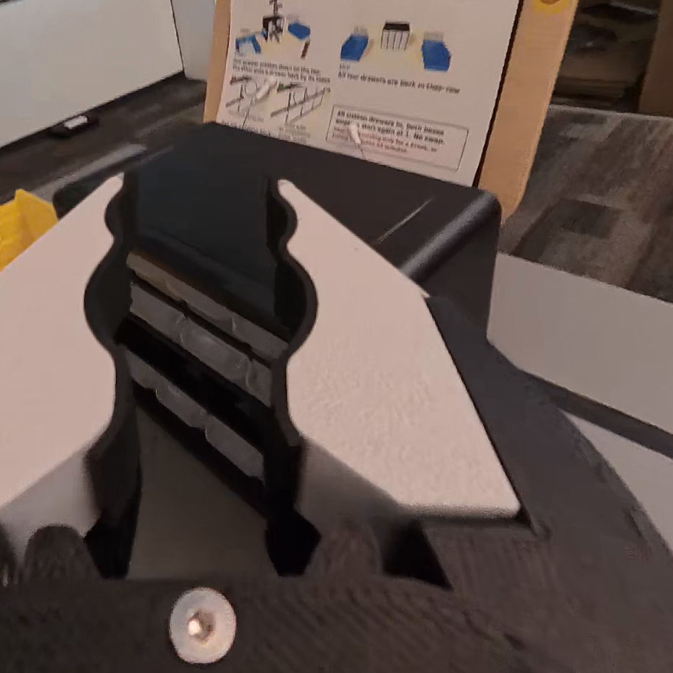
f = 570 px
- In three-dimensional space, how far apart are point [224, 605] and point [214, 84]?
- ~0.606 m
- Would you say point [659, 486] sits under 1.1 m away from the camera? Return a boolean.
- true
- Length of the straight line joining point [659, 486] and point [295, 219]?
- ~0.434 m
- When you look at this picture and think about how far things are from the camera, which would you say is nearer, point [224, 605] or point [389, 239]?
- point [224, 605]
